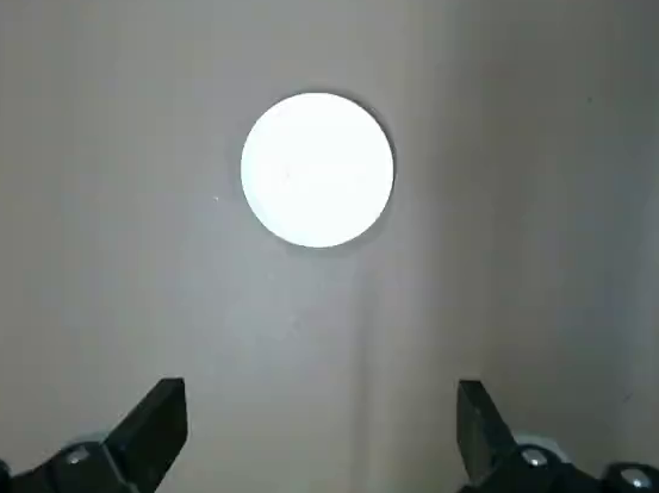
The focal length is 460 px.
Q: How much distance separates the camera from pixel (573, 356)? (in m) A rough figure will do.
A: 0.60 metres.
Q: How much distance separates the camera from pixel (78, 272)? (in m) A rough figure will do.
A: 0.63 metres.
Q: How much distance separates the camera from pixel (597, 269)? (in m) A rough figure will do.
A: 0.57 metres.
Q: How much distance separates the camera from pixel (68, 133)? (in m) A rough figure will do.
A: 0.59 metres.
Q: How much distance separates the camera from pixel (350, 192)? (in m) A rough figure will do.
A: 0.58 metres.
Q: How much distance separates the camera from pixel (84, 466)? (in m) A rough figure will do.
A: 0.10 metres.
